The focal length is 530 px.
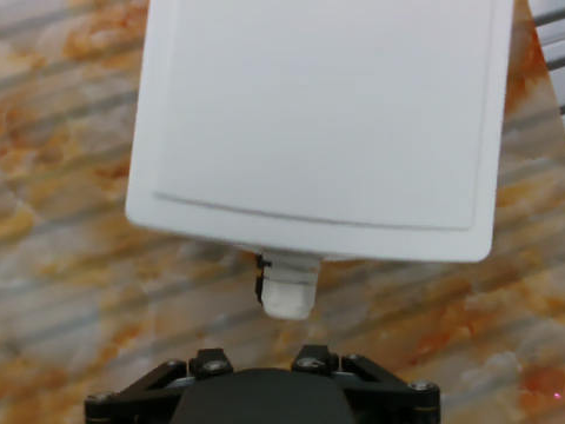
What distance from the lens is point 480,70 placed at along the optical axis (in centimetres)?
25.4

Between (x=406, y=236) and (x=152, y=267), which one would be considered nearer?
(x=406, y=236)

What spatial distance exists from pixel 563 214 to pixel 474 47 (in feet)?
0.878

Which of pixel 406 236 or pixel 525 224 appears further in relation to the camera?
pixel 525 224

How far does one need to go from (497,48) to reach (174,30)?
15.1 centimetres

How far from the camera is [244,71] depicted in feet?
0.794

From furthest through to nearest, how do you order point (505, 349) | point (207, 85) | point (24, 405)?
1. point (505, 349)
2. point (24, 405)
3. point (207, 85)

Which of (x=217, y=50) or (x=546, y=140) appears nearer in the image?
(x=217, y=50)

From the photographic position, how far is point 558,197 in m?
0.463

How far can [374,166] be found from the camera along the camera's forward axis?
24.5 cm

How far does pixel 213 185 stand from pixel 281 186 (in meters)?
0.031

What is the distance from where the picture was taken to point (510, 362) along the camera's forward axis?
45.2cm

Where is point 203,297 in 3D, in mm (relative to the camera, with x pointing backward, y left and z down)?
(-432, 65, 70)

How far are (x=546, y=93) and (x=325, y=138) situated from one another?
0.311 m

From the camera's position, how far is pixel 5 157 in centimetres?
42.4

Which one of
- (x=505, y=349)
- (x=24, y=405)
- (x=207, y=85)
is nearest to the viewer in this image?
(x=207, y=85)

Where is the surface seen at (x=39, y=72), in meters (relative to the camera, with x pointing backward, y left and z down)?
(-0.430, 0.198, -0.113)

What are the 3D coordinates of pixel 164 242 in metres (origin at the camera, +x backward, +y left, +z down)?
(-0.431, 0.097, 0.025)

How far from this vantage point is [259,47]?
243mm

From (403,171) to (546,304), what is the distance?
28.6 cm

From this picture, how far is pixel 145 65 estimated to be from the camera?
241 mm

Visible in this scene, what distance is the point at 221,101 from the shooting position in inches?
9.46

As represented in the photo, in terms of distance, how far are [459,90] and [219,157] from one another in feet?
0.380
